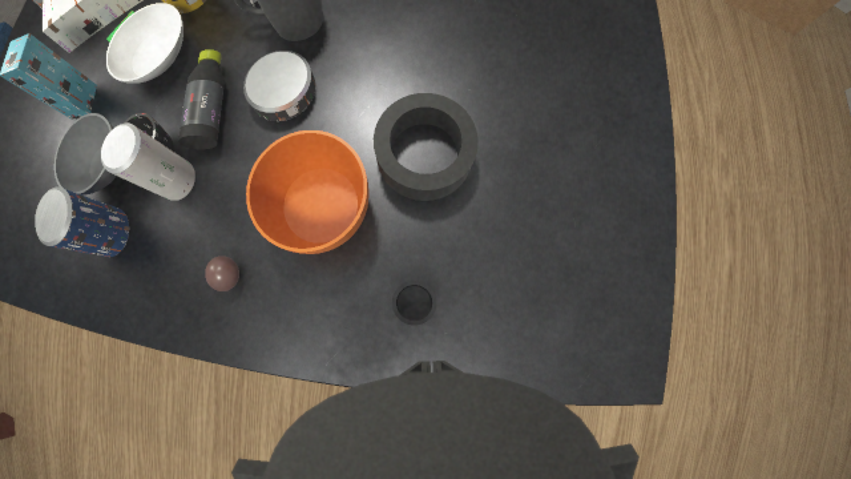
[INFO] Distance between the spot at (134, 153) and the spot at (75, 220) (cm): 11.3
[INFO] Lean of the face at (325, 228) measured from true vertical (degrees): 90
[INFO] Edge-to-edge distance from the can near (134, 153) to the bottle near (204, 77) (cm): 1.3
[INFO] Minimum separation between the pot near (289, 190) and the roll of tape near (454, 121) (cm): 1.8
